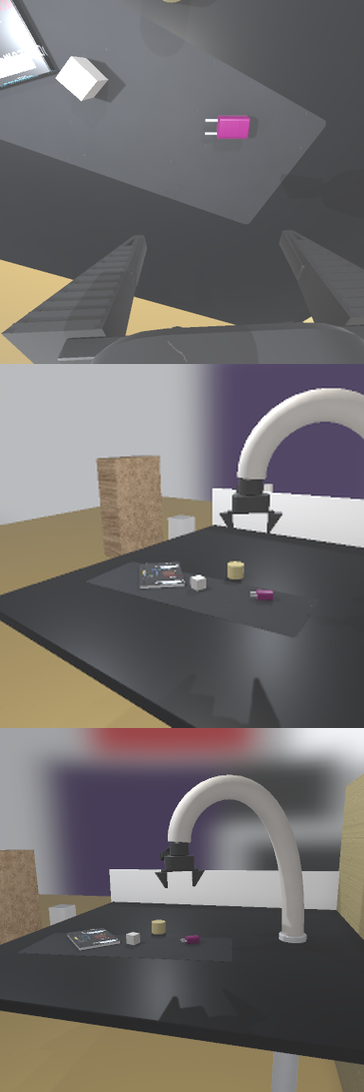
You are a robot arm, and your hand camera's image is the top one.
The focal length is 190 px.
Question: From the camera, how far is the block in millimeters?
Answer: 214

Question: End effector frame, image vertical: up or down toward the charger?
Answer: up

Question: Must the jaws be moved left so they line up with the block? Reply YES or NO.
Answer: YES

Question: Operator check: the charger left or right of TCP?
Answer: right

